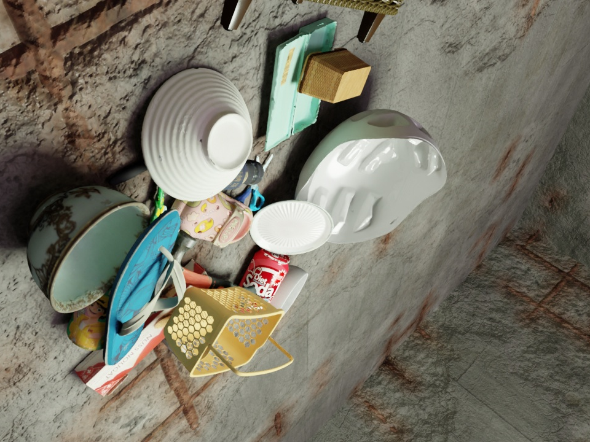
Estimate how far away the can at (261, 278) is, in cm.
115.1
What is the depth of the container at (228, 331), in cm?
91.7
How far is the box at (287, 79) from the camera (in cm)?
88.2
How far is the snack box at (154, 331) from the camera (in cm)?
97.8
